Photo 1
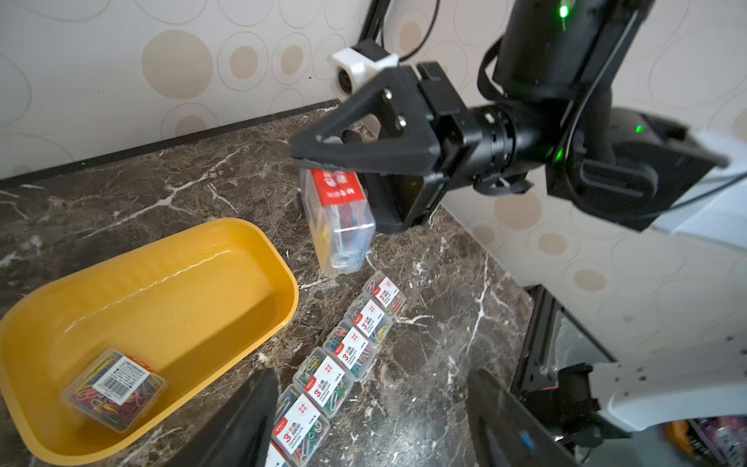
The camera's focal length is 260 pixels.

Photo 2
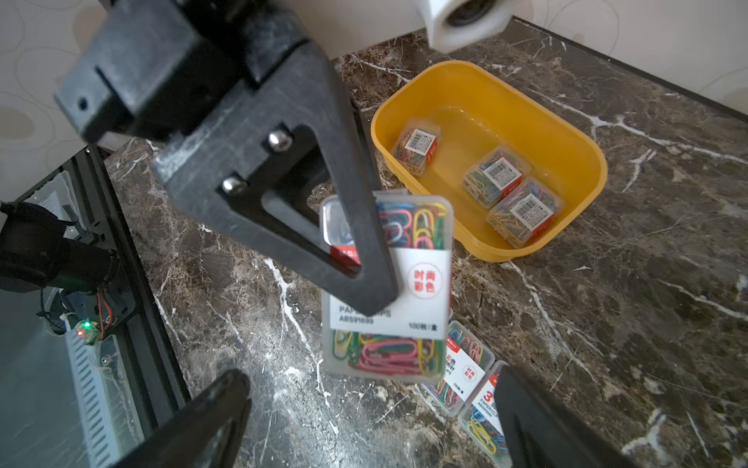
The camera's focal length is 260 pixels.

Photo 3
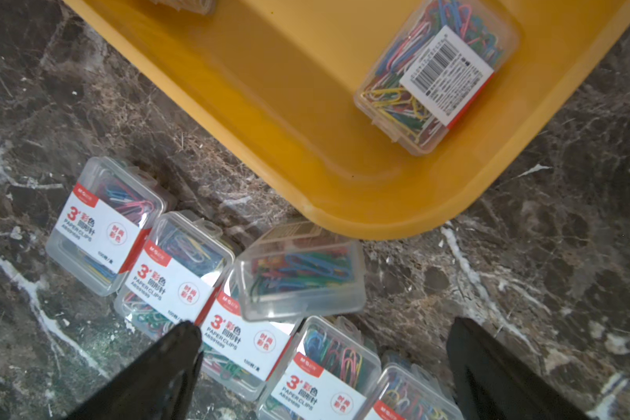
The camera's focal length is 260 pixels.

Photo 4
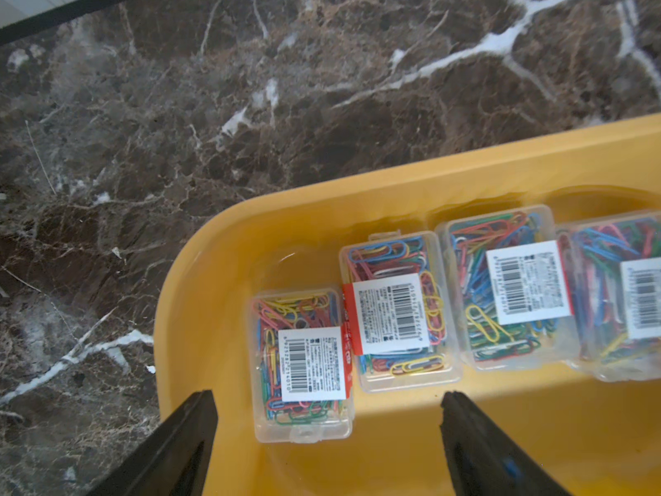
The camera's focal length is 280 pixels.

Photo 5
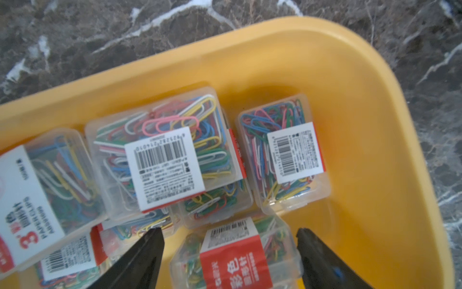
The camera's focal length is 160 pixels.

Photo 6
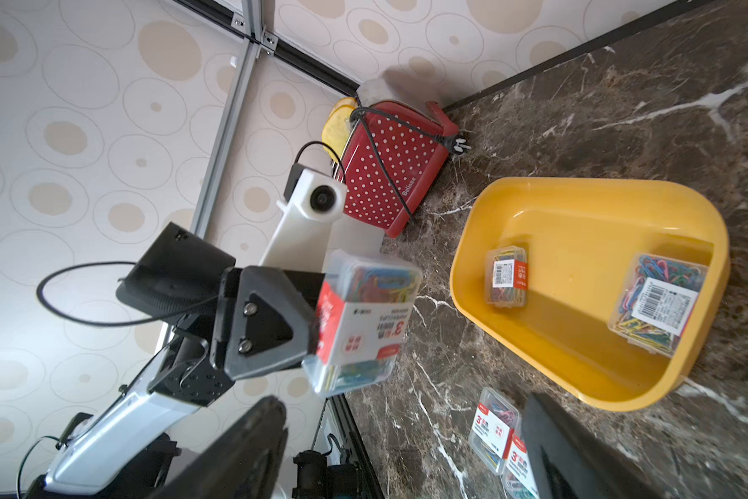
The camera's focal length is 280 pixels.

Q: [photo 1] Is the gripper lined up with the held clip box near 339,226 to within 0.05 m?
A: Yep.
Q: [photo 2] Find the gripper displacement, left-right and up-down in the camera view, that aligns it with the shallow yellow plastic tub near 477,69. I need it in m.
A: 0.13 m right; 0.11 m up.
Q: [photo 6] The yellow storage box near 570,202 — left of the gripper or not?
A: Nope.
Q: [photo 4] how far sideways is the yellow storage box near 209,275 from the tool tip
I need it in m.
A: 0.05 m left.
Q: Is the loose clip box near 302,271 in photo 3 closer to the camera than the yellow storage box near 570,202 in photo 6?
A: Yep.
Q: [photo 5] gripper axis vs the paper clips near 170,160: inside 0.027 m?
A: Nope.
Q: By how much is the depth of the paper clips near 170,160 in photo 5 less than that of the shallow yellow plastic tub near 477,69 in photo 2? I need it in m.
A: 0.25 m.
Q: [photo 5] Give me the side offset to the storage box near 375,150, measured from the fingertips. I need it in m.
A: 0.08 m right.
